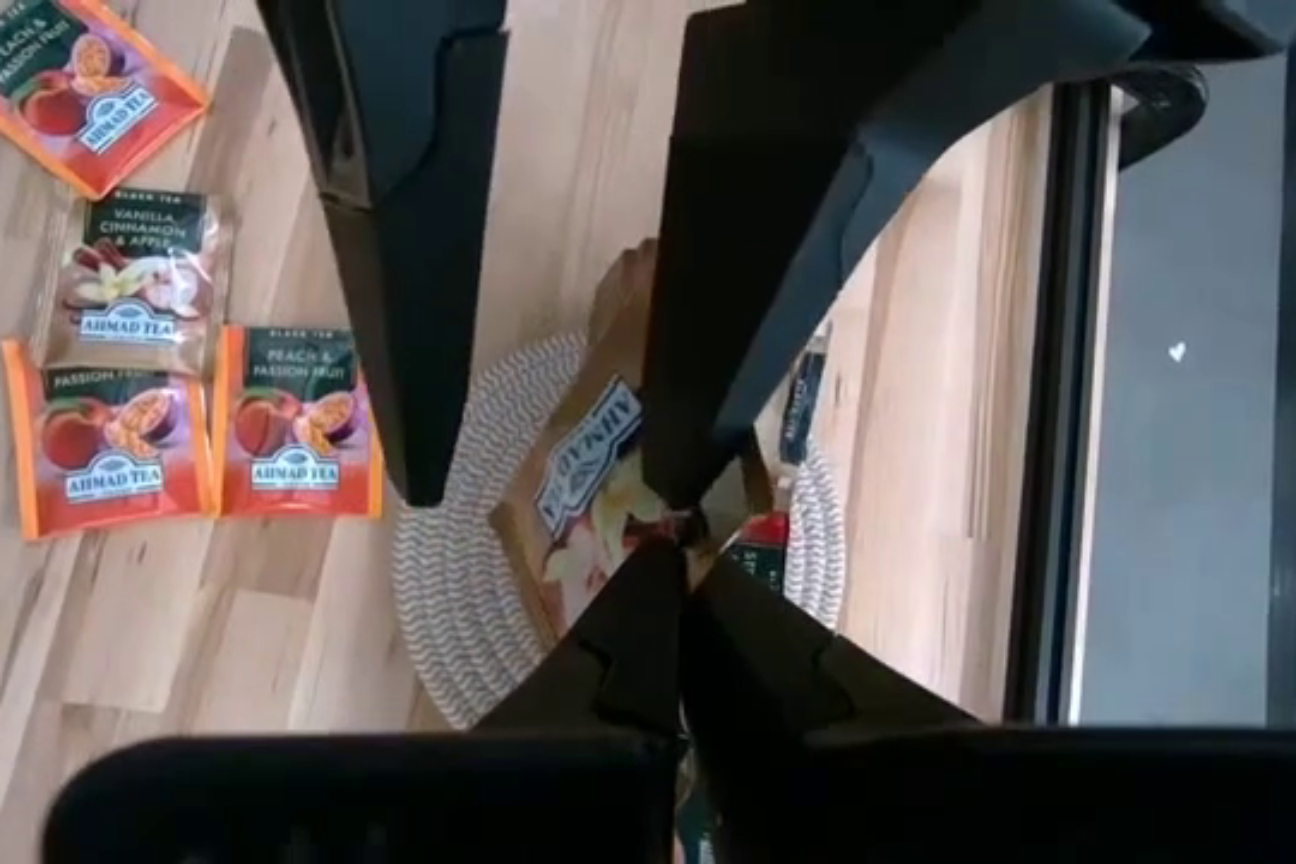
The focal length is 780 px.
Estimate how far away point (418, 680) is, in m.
0.310
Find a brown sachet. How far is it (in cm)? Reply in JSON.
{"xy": [135, 291], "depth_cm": 29.9}
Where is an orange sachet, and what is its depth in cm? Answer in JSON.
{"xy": [61, 75], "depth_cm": 30.5}
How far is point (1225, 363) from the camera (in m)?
1.541
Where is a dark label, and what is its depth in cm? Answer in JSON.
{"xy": [142, 219], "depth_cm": 30.6}
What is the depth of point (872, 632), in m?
0.360
